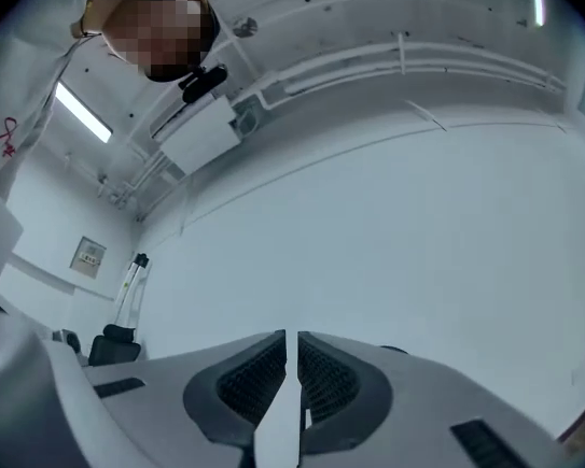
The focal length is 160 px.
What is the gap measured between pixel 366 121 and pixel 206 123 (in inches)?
61.08

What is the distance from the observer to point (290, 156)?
1.390 meters

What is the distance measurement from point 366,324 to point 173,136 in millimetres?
2269

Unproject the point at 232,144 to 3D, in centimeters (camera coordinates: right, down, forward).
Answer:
(-64.8, -98.3, 161.2)

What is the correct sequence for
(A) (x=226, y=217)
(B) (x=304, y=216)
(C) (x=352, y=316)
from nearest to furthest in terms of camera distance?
(C) (x=352, y=316)
(B) (x=304, y=216)
(A) (x=226, y=217)

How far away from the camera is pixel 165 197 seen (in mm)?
2201

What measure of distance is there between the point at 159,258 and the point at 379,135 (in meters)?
2.360

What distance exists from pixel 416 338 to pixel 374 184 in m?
0.813

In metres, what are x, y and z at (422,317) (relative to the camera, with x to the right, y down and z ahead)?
(0.503, 0.311, 0.476)

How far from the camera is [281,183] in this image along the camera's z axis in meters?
1.218

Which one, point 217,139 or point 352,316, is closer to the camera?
point 352,316

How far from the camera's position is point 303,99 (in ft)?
5.739

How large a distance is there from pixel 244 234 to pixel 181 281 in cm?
65.8

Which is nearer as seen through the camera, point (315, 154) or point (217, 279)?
point (217, 279)

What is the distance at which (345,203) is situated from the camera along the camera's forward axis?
2.951ft

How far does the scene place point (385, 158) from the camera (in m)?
0.973

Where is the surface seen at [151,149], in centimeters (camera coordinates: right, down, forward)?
(-187.8, -119.0, 166.0)

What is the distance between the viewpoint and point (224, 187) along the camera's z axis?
1.559m

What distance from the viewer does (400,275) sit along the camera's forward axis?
1.958ft

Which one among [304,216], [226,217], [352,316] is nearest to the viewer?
[352,316]

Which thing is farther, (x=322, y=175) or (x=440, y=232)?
(x=322, y=175)

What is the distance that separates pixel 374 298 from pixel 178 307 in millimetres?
1264

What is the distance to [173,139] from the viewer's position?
1414 mm
